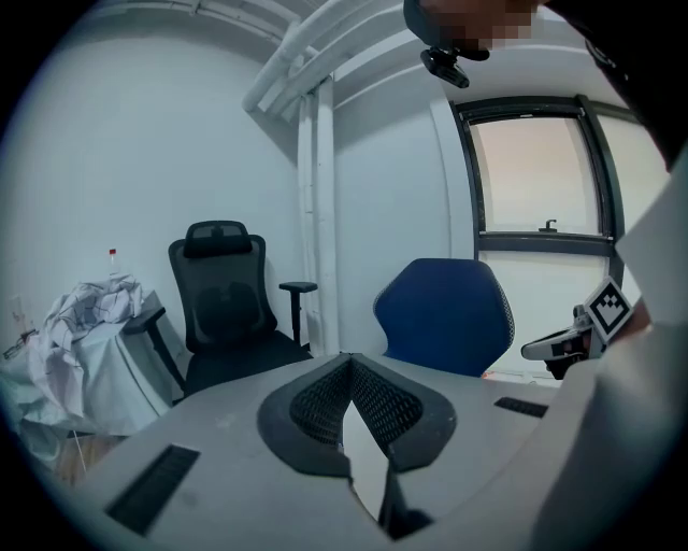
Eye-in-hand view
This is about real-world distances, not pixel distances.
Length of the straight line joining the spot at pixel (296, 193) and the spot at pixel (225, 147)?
57.0 centimetres
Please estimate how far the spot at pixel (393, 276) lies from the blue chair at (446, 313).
37.5 centimetres
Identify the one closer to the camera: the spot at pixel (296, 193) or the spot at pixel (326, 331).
the spot at pixel (326, 331)
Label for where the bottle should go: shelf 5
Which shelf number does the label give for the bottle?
Shelf 5
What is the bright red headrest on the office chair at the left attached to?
The headrest is black, not red; it's on the chair's backrest.
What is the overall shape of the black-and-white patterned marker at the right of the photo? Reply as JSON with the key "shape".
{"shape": "square"}
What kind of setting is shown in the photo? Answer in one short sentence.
It is an indoor room with pale walls, exposed white pipes and a window.
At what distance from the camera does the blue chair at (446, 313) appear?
44.7 centimetres
